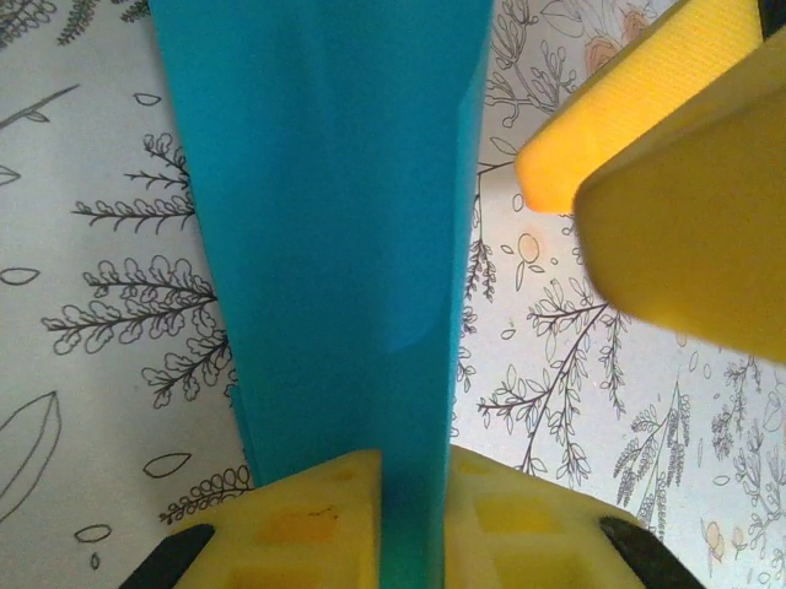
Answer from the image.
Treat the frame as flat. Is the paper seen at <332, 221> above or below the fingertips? Above
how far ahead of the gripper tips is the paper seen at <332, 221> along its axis 24 millimeters
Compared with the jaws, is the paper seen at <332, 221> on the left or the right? Left
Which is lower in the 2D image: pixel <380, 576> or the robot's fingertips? Pixel <380, 576>
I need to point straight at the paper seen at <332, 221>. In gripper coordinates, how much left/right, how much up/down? 15 millimeters left; 43 millimeters up
